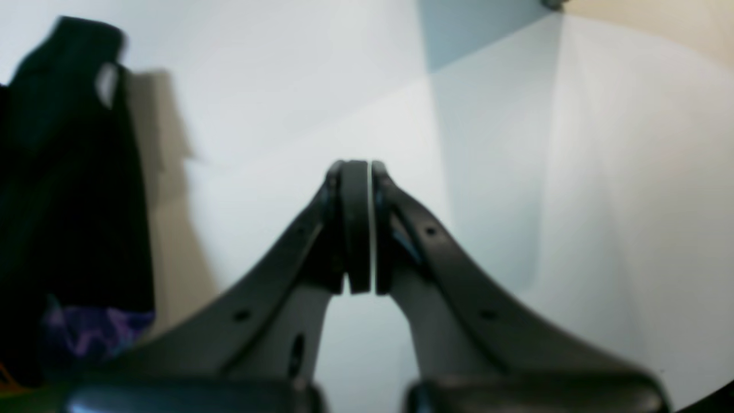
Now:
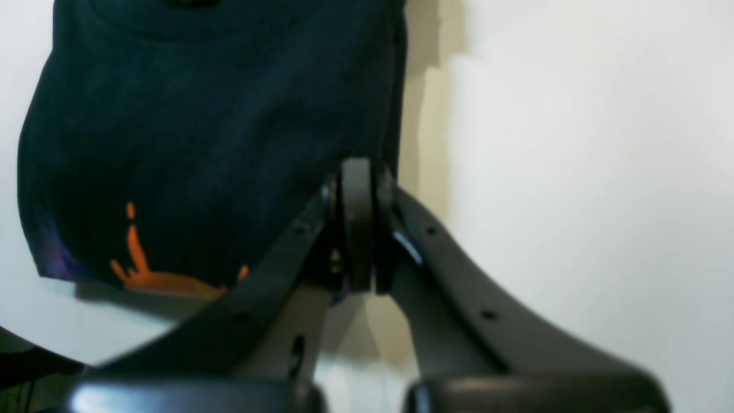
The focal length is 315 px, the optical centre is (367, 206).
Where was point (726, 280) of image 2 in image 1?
[366, 340]
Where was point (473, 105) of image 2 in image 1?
[211, 230]
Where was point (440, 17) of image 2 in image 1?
[187, 156]
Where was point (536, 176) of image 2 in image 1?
hidden
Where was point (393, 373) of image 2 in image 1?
out of view
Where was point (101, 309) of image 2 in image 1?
out of view
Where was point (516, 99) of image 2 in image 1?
[243, 225]
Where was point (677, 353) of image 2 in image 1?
[339, 394]
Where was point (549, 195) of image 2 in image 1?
hidden
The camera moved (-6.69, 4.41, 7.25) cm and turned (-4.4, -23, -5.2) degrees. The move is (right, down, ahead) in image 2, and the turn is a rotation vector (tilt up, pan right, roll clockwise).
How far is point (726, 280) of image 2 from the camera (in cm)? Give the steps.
Same point in image 1: (366, 340)
Lens distortion: too large to triangulate
Depth by eye ≈ 11.8 cm
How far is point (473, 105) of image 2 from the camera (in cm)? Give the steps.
Same point in image 1: (211, 230)
Lens distortion: small
Corrected for the turn = (211, 230) rotated by (4.4, 23, 5.2) degrees = (348, 197)
Disparity in x = 348 − 473 = -125 px
Pixels from centre = 348 − 367 = -19 px
Depth = (focal length × move right − pixels from centre × move ahead) ÷ disparity = (315 × (-6.69) − (-19) × 7.25) ÷ (-125) = (-2107.35 − (-137.75)) ÷ (-125) = -1969.6 ÷ (-125) = 15.8 cm
